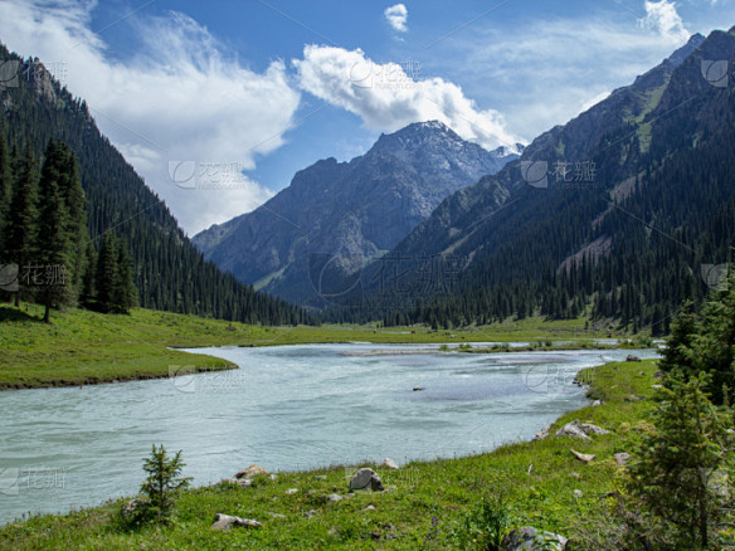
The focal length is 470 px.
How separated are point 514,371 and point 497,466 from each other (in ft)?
123

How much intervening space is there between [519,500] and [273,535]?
539cm

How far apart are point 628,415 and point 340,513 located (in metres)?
15.7

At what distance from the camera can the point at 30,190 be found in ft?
191

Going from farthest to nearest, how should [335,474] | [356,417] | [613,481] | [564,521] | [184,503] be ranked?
1. [356,417]
2. [335,474]
3. [184,503]
4. [564,521]
5. [613,481]

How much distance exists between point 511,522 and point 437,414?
1985 cm

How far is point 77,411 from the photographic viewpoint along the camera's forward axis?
28.2 meters

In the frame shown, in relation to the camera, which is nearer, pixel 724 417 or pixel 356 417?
pixel 724 417

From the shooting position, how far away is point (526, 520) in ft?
27.8

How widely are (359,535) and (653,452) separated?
604 centimetres

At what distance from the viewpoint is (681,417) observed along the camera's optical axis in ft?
18.6

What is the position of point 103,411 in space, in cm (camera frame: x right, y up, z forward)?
(-1563, -813, 2830)

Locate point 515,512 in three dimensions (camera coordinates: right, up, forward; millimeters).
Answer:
(2910, -4662, 9055)

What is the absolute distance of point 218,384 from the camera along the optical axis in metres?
40.7

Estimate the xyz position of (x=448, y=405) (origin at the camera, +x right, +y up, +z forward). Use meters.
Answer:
(5.38, -8.61, 30.60)

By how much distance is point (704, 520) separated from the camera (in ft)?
18.4

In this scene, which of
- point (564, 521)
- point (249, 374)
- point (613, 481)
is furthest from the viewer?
point (249, 374)

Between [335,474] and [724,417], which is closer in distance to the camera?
[724,417]

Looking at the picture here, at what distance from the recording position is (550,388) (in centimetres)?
3680

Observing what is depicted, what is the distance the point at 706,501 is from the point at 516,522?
352cm

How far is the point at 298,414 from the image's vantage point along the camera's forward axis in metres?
28.2

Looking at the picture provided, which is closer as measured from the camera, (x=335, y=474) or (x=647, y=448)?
(x=647, y=448)

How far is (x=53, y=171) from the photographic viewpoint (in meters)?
69.4
